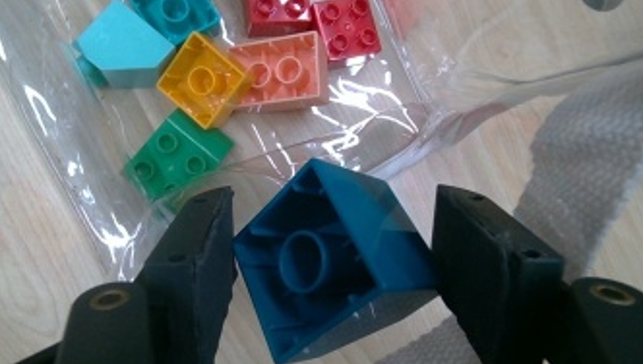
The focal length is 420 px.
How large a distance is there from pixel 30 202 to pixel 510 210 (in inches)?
10.53

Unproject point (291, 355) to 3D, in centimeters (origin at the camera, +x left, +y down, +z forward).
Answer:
(0.6, 3.2, 7.7)

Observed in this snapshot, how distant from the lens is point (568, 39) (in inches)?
11.43

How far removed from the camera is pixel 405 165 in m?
0.24

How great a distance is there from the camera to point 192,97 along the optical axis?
196 millimetres

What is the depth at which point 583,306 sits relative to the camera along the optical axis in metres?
0.06

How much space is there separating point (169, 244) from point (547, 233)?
2.77 inches

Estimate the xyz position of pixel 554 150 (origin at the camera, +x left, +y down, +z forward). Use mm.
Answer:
(-45, -6, 83)

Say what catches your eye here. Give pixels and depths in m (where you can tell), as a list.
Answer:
- clear plastic bag (355,121)
- dark blue brick (330,256)
- white webbing strap (587,140): 0.077 m

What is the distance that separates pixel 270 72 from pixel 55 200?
120 mm

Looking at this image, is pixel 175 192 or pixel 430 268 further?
pixel 175 192

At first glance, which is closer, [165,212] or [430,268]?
[430,268]

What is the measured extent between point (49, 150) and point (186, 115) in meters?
0.07

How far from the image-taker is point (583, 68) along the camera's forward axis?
293 millimetres

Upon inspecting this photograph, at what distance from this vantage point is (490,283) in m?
0.07

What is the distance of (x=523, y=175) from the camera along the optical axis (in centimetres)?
27.5

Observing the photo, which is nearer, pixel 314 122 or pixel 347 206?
pixel 347 206

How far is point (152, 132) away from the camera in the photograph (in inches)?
8.17
